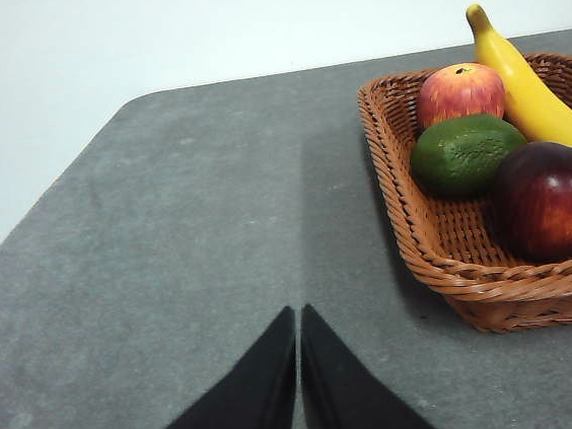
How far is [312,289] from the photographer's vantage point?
0.300m

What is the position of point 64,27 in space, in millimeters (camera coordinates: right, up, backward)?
(-318, 269, -671)

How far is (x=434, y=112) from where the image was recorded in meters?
0.363

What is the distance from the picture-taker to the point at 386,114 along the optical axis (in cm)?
41.6

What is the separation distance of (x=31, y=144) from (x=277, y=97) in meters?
0.427

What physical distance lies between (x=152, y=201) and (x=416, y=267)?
0.943ft

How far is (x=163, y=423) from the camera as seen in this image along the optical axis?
238mm

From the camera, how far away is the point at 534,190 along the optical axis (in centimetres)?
24.8

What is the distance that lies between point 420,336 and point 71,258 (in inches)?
10.85

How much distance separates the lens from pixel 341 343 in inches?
3.95

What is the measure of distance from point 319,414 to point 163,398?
7.28 inches

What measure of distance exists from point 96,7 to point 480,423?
2.264ft

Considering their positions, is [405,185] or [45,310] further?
[45,310]

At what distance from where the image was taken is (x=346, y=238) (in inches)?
13.32

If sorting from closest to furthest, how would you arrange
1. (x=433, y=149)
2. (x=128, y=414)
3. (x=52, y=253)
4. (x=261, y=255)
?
(x=128, y=414) → (x=433, y=149) → (x=261, y=255) → (x=52, y=253)

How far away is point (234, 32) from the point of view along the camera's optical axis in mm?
670

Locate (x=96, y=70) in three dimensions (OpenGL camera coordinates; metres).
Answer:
(-0.284, 0.217, -0.702)

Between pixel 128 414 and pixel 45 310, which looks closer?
pixel 128 414

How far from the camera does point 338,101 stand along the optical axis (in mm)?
573

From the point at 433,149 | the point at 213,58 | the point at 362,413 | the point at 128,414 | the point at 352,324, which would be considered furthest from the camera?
the point at 213,58

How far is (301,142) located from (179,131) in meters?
0.175

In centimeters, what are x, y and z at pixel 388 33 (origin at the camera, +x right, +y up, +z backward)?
(15.1, 26.5, -67.0)

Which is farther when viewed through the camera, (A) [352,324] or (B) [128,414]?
(A) [352,324]
